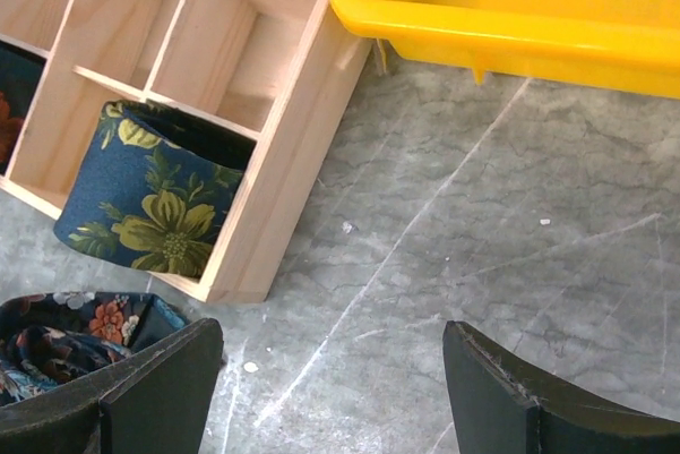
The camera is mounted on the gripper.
(1) Tell me which way, left or right, the TCP should go for the wooden organizer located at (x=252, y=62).
Solution: left
